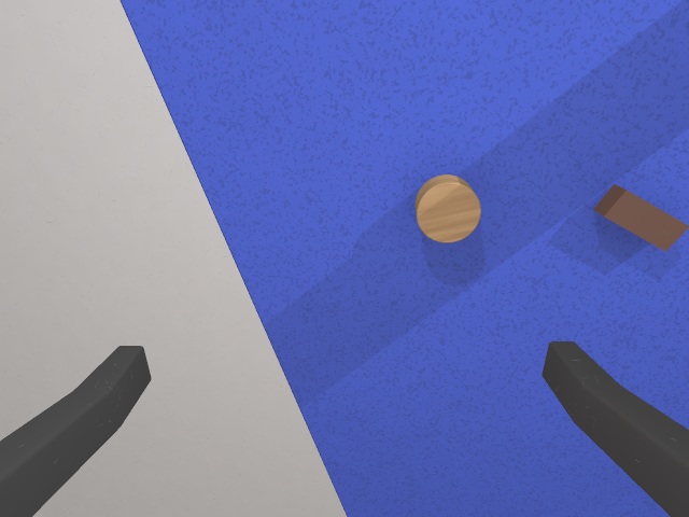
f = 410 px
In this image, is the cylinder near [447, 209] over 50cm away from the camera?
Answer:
No
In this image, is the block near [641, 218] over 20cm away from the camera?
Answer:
Yes
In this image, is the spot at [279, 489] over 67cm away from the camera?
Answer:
Yes
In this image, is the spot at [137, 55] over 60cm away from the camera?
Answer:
Yes
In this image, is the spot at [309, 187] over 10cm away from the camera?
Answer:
Yes
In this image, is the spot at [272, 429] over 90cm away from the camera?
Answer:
Yes
